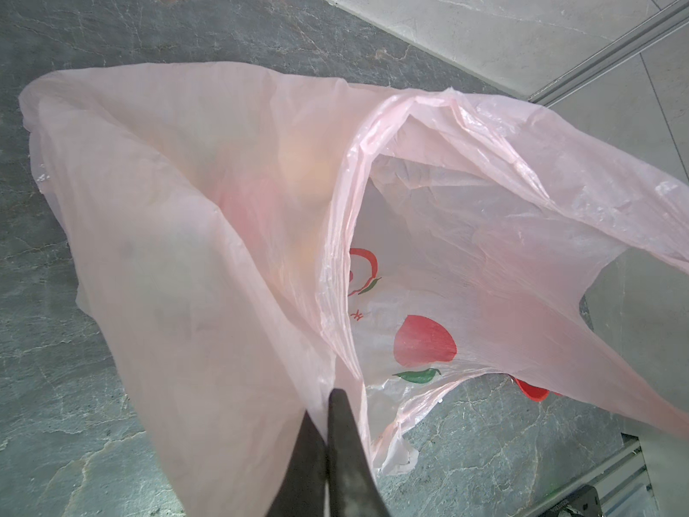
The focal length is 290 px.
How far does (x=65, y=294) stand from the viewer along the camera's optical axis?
219mm

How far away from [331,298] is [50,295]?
0.814ft

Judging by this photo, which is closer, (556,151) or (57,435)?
(556,151)

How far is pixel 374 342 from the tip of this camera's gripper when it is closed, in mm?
197

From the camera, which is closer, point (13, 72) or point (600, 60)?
point (13, 72)

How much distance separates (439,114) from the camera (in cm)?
12.8

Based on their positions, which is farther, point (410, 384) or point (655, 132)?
point (655, 132)

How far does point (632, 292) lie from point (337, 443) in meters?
0.83

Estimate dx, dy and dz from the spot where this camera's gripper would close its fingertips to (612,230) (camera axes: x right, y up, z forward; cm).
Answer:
(12.7, 5.8, 4.1)

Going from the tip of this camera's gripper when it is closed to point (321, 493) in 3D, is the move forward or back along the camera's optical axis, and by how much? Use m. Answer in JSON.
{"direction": "back", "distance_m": 0.032}

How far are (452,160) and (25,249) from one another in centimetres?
31.2

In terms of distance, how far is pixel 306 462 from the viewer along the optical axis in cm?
7.0

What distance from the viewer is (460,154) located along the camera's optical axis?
0.474ft

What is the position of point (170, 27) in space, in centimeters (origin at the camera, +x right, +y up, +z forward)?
(-19.4, 23.9, 29.9)

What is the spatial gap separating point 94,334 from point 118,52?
0.26 m

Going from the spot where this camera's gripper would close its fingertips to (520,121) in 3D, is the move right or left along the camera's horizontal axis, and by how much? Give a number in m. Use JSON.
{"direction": "right", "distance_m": 0.087}

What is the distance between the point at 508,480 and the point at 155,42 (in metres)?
0.67

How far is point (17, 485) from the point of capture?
19.1cm

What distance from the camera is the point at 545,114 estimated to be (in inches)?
5.46

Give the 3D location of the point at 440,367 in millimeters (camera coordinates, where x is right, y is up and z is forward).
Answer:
(80, -85, 252)

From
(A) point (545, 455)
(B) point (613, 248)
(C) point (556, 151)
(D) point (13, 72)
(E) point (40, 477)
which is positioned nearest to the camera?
(C) point (556, 151)

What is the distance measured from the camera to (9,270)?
205 millimetres

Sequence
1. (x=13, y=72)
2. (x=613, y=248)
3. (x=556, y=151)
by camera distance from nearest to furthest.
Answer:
(x=556, y=151), (x=613, y=248), (x=13, y=72)

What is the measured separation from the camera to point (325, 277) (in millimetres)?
109

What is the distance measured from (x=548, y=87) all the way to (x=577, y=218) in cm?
80.2

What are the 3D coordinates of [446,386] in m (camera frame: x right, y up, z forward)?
(0.083, -0.097, 0.246)

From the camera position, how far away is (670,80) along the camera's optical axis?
0.59 m
